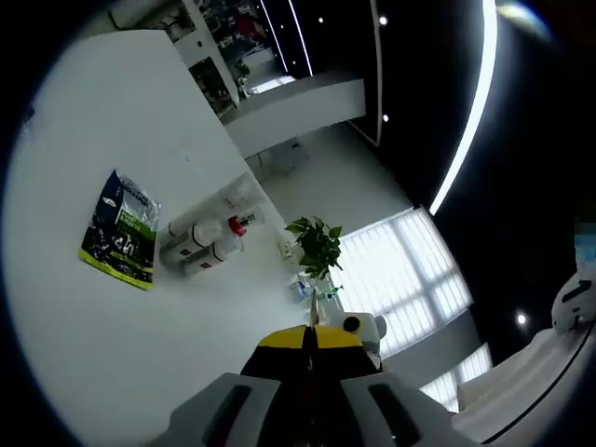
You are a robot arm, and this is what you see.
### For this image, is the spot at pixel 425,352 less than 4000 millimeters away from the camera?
Yes

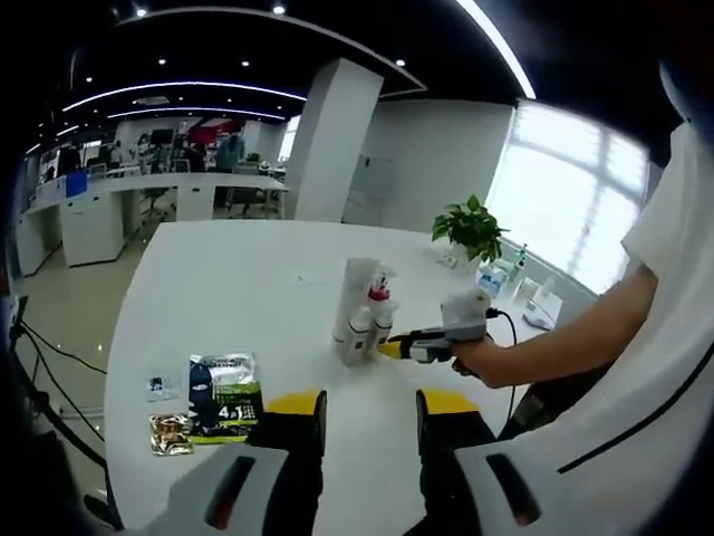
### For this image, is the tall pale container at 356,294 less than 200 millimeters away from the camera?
No

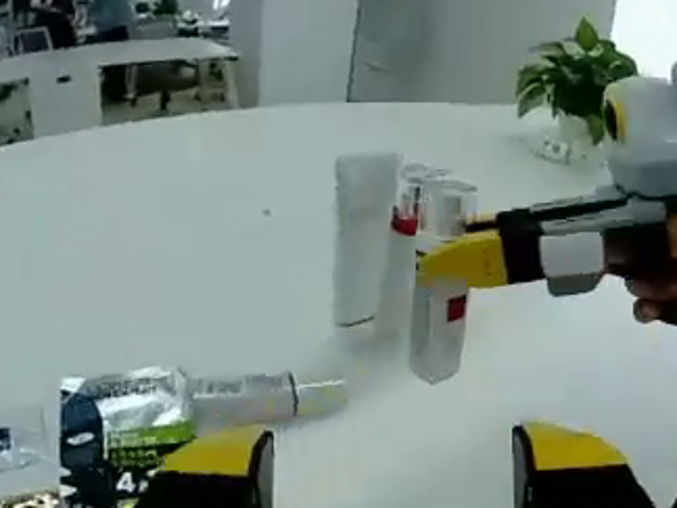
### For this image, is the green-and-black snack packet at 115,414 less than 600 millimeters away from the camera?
Yes

